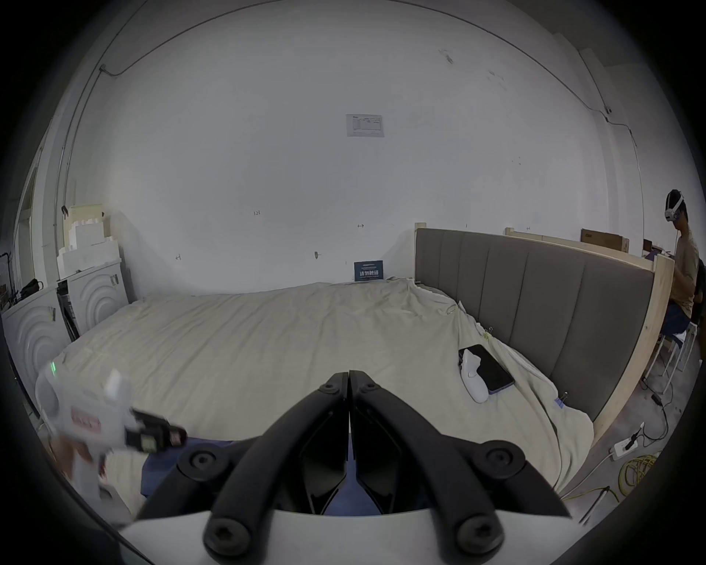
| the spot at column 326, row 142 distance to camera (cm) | 103.0 |
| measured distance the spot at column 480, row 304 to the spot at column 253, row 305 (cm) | 93.1 |
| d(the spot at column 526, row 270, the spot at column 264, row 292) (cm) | 115.1 |
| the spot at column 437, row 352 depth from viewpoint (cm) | 49.6 |
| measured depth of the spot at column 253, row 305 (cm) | 91.0 |
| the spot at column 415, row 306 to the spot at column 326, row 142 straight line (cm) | 101.7 |
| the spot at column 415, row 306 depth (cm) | 77.6 |
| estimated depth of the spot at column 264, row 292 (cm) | 109.3 |
